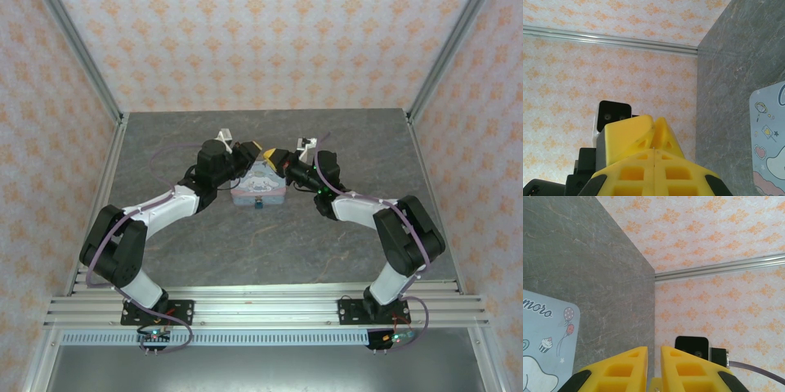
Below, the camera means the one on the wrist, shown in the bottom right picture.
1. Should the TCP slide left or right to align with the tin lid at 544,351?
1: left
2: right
1
